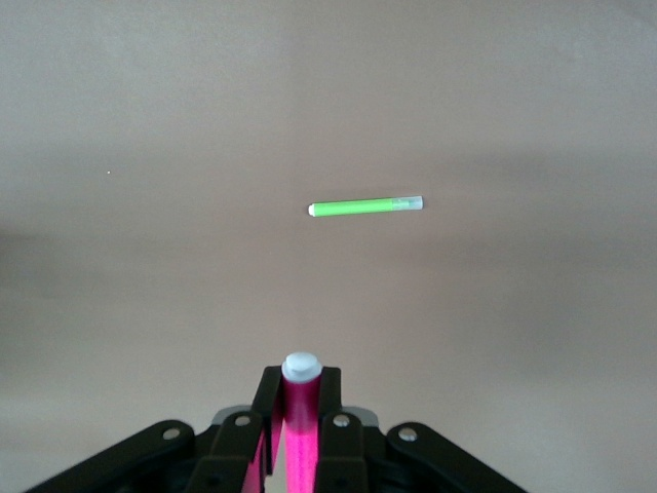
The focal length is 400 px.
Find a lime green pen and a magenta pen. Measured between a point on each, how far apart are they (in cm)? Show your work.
Lime green pen: at (364, 206), depth ≈ 47.1 cm
Magenta pen: at (301, 421), depth ≈ 14.8 cm
Difference across the image ≈ 12.5 cm
Depth difference = 47.1 - 14.8 = 32.3 cm
Straight-line distance = √(difference across the image² + depth difference²) = √(12.5² + 32.3²) = 34.6 cm
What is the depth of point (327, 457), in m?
0.097
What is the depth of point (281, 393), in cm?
15.0
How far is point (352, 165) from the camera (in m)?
0.457
